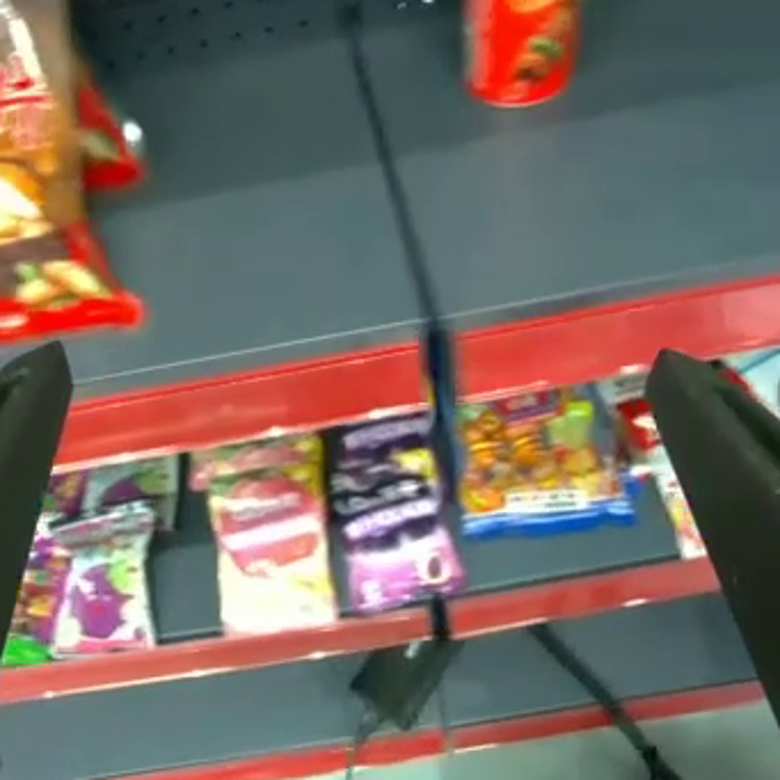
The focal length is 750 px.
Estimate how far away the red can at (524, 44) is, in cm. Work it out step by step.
Actual size ≈ 6.4 cm
Edges: (467, 44), (575, 44)
Size in pixels = 575 - 467 = 108 px
Distance = focal length × actual size / size in pixels = 750 × 6.4 / 108 = 44.4 cm
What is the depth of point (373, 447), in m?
0.80
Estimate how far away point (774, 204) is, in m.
0.40
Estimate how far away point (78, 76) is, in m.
0.47
